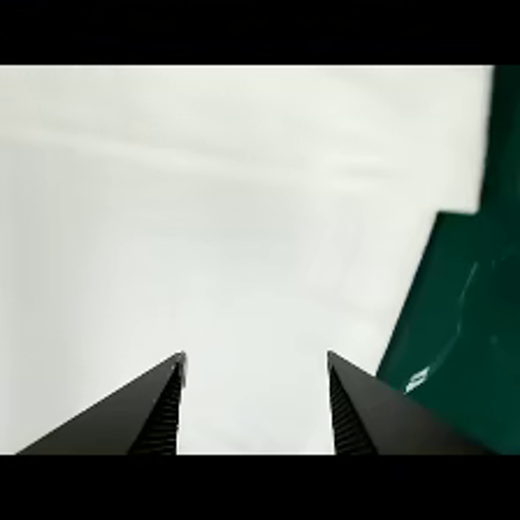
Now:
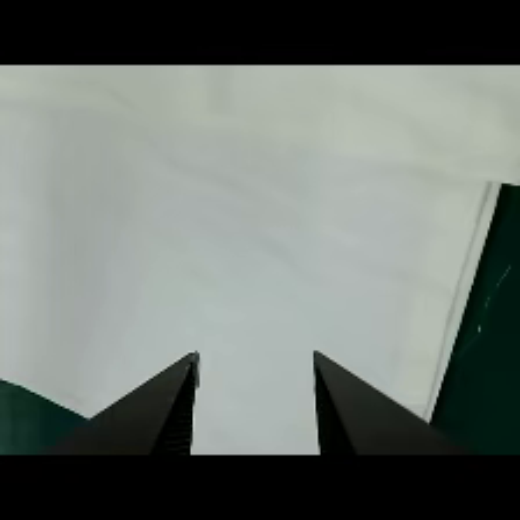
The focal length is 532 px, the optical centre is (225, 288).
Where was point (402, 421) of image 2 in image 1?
on the gripper
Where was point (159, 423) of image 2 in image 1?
on the gripper
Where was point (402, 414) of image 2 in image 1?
on the gripper
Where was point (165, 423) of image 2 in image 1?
on the gripper
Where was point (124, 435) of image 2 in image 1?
on the gripper
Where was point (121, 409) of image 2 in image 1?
on the gripper
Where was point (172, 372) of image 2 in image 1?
on the gripper
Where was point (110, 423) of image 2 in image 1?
on the gripper
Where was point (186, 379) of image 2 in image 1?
on the gripper
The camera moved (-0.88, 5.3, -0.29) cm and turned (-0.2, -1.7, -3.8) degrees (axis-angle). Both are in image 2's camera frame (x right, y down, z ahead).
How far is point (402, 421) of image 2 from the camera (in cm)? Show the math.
In image 1: it moves with the camera, so can't triangulate
Depth by eye ≈ 11.9 cm
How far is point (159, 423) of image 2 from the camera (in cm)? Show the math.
In image 1: it moves with the camera, so can't triangulate
Depth by eye ≈ 12.1 cm
